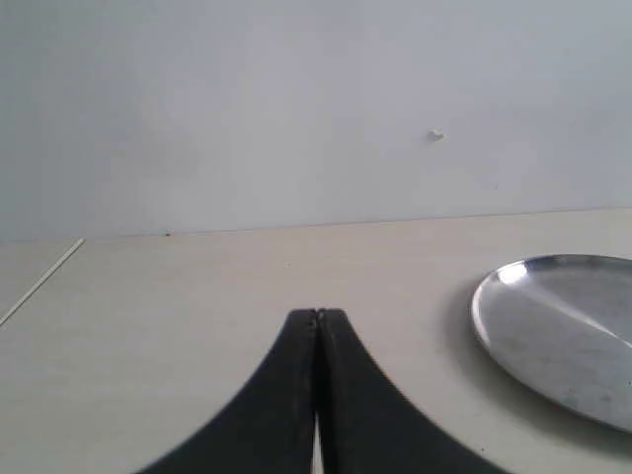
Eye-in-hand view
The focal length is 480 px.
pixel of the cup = Not in frame.
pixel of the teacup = Not visible.
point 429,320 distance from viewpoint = 483 millimeters.
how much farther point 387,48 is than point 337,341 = 499 millimeters.
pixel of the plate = 563,331
